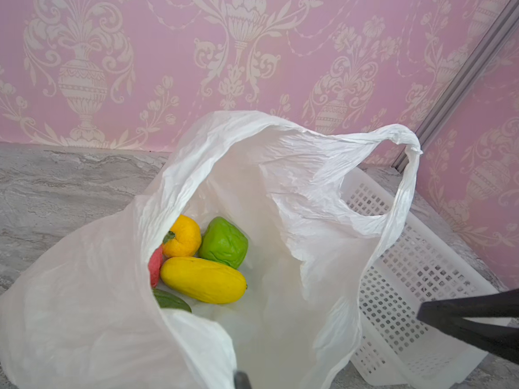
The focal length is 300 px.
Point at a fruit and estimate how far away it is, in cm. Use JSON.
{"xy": [207, 281], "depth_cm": 41.4}
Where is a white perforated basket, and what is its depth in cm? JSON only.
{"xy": [419, 272], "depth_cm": 52.8}
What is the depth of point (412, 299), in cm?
53.4
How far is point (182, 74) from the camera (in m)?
0.587
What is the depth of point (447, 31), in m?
0.677
